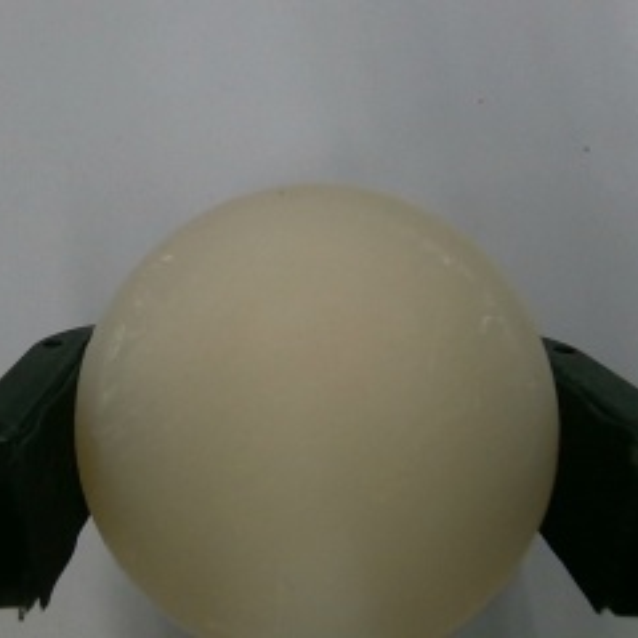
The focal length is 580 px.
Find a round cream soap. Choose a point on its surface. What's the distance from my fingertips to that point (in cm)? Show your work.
Where the fingertips would meet: pixel (286, 352), depth ≈ 11.2 cm
Round cream soap: pixel (317, 418), depth ≈ 6.6 cm
Ahead = object depth − fingertip depth = 6.6 − 11.2 = -4.6 cm
Right of the fingertips ≈ 0.0 cm
Down from the fingertips ≈ 0.5 cm
Total distance = √(ahead² + right² + down²) = √((-4.6)² + 0.0² + 0.5²) = 4.6 cm
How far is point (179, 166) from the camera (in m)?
0.113
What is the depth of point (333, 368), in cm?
6.6
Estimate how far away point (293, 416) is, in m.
0.066
